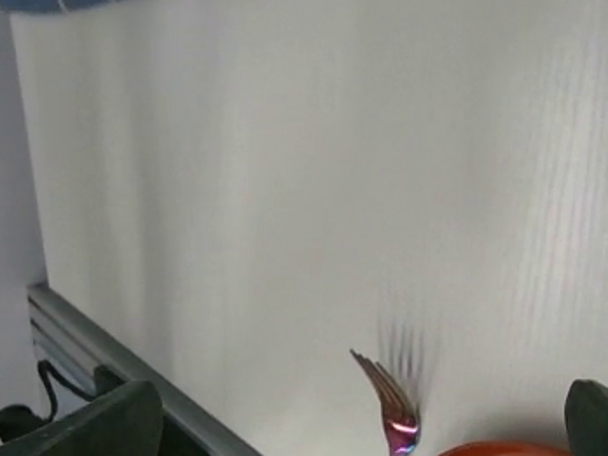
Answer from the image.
i need the depth for the spot at (x=453, y=266)
=> about 293 millimetres
what is distance of the spot at (x=591, y=229) to the camera
=> about 236 millimetres
depth of the spot at (x=331, y=399)
=> about 388 millimetres
